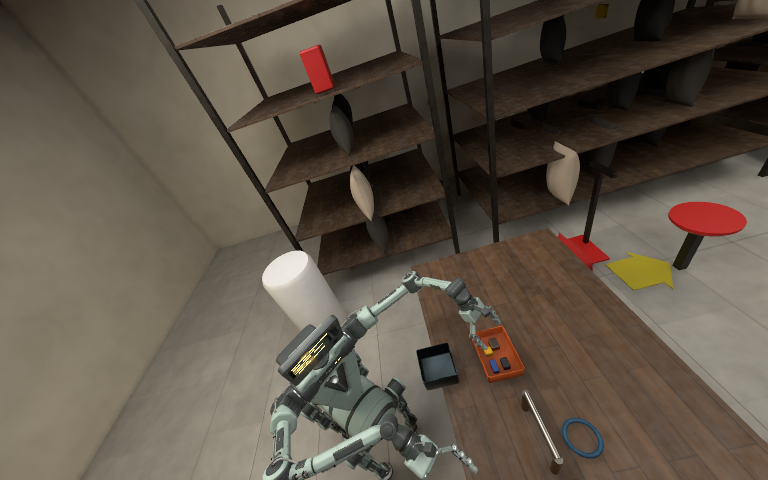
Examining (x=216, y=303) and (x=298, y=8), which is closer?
(x=298, y=8)

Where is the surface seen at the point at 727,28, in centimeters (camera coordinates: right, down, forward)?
(258.9, -159.4, 208.7)

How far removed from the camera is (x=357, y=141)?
2541 millimetres

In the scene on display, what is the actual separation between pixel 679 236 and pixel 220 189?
5244 millimetres

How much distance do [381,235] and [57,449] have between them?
309.2cm

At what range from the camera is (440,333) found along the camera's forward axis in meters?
1.482

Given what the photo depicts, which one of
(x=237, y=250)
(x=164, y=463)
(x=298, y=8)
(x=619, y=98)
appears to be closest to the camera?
(x=298, y=8)

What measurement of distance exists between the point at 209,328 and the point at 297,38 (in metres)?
3.433

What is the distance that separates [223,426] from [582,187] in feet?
12.655

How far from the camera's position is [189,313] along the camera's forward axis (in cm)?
353.0

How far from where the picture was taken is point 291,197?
4213 mm

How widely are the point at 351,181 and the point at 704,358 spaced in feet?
8.481

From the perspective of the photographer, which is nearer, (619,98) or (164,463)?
(164,463)

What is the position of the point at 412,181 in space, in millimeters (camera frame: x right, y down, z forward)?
(287, -588, 2783)

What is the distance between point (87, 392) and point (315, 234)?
2.455m

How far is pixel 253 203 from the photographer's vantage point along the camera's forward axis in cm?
420.9

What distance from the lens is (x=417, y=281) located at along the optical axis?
4.092ft

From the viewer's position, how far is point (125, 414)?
2621 millimetres

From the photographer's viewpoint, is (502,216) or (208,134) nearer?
(502,216)

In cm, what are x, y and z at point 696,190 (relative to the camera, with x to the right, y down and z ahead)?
(307.8, -48.8, 272.6)

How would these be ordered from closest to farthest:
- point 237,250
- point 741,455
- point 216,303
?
1. point 741,455
2. point 216,303
3. point 237,250

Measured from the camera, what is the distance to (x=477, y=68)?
3428 millimetres

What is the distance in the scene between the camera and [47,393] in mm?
2220
